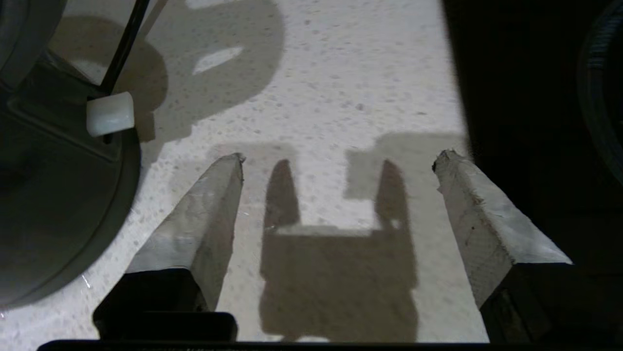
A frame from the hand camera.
What depth would a depth sensor at the camera report for the spot at pixel column 389, row 58 (millimeters)? Digits only. 200
Determine whether the spot at pixel column 210, row 301 or the spot at pixel column 16, row 303 is closer to the camera. spot at pixel column 210, row 301
Report the depth value at the spot at pixel column 104, row 77. In millimeters, please. Digits only. 200
Less than 300 millimetres between the lens and the spot at pixel column 34, row 321? yes
From the viewpoint of this shot, is the spot at pixel column 24, row 159 under 56 millimetres away? no
From this vantage point, how far off is the spot at pixel column 572, row 151 (millimeters)? Digits only. 170
Could you tell me how far apart the spot at pixel column 389, row 58 and the spot at pixel column 34, row 321 really are (millimeters)? Digits only. 248
